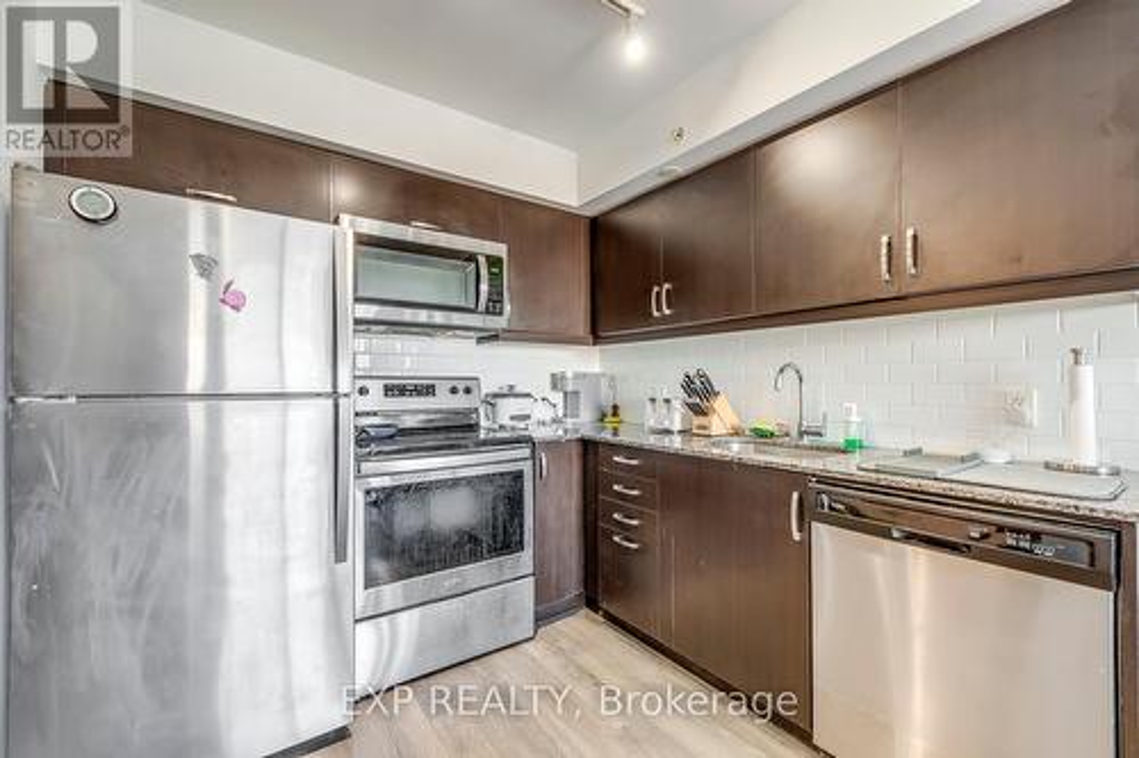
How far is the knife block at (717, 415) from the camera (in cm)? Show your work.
Opposite edges: (691, 427), (743, 427)
Real size ≈ 26.5 cm
Size in pixels = 743 - 691 = 52 px
Focal length ≈ 500 px
Depth = focal length × real size / size in pixels = 500 × 26.5 / 52 = 254.8 cm
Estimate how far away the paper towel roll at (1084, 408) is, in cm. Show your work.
Opposite edges: (1080, 348), (1086, 467)
Real size ≈ 34.3 cm
Size in pixels = √((1086 - 1080)² + (467 - 348)²) = 119 px
Depth = focal length × real size / size in pixels = 500 × 34.3 / 119 = 144.1 cm
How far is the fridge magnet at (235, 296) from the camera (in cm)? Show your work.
Opposite edges: (222, 287), (244, 309)
Real size ≈ 9.8 cm
Size in pixels = √((244 - 222)² + (309 - 287)²) = 31 px
Depth = focal length × real size / size in pixels = 500 × 9.8 / 31 = 158.1 cm
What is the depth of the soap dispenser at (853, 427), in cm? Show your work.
Opposite edges: (854, 403), (853, 452)
Real size ≈ 20.5 cm
Size in pixels = √((854 - 853)² + (452 - 403)²) = 49 px
Depth = focal length × real size / size in pixels = 500 × 20.5 / 49 = 209.2 cm
